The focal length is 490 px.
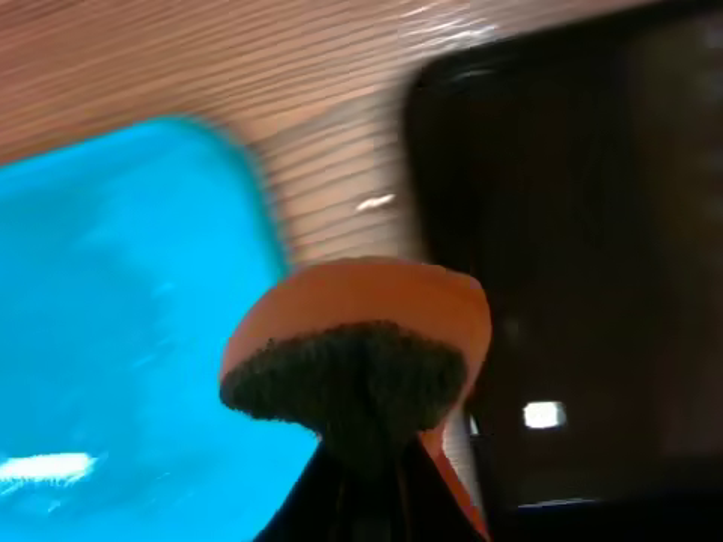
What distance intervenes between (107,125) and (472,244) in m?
0.211

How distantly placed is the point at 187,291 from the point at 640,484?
0.293m

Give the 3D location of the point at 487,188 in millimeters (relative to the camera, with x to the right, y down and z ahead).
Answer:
(64, -42, 249)

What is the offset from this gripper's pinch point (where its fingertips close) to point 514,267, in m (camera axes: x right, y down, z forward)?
(0.080, -0.036, 0.164)

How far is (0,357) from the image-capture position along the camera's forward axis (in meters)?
0.329

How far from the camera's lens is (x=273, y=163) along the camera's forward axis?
0.264 meters

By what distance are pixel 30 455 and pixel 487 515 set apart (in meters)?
0.320

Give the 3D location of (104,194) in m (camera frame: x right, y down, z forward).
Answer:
(-0.148, -0.044, 0.282)

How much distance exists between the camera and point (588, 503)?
29.1 centimetres

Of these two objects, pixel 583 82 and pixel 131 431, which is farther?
pixel 131 431

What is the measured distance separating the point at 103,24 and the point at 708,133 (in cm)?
30.7

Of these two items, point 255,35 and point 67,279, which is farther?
point 67,279

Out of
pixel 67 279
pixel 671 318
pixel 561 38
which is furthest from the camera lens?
pixel 67 279

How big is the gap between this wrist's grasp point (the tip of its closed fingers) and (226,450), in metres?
0.260

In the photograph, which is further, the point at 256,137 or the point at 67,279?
the point at 67,279

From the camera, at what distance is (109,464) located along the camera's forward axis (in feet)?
1.124

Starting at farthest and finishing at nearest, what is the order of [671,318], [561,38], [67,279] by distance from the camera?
[67,279], [671,318], [561,38]

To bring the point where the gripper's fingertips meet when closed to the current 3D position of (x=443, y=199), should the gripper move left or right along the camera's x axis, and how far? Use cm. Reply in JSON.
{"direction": "right", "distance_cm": 4.1}

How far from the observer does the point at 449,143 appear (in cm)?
24.5

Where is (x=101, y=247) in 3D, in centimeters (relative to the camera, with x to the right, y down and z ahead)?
(-15.5, -1.4, 29.2)

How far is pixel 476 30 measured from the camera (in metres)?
0.230

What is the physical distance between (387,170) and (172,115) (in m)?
0.120

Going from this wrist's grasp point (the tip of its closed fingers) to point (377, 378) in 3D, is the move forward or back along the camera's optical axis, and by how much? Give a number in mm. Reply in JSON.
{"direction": "back", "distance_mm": 18}

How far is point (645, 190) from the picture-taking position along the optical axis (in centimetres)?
23.8

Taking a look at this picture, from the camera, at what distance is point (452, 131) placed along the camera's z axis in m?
0.244

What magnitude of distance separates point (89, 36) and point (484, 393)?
0.292 meters

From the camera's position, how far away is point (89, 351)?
1.037ft
